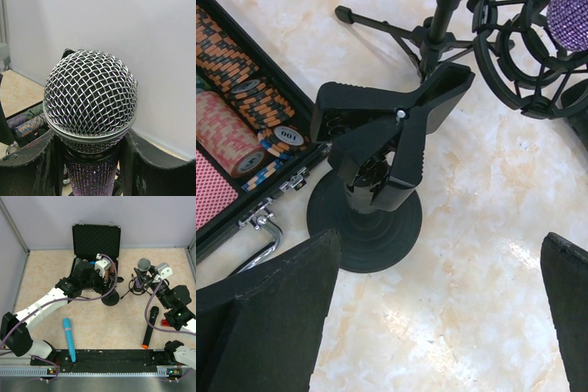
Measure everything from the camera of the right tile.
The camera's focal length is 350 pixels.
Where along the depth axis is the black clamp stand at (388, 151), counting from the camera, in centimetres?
14.5 cm

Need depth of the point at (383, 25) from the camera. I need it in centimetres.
35.7 cm

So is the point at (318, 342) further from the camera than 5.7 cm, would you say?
yes

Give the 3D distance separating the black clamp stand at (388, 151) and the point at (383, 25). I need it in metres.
0.262 m

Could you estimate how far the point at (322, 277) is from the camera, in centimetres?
13.5 cm

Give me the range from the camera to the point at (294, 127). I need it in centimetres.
34.7 cm

